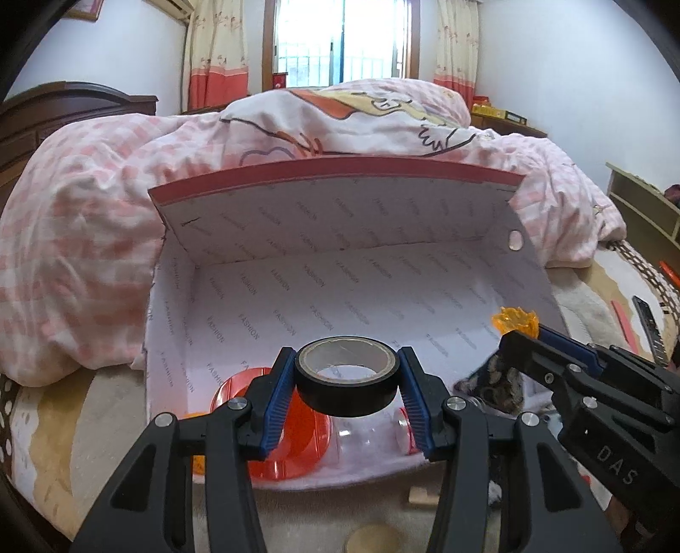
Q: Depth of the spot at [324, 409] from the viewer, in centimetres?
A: 9.8 cm.
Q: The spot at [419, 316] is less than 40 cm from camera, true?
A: Yep.
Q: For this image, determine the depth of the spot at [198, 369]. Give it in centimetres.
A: 15.9 cm.
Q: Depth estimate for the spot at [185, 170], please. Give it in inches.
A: 6.8 in.
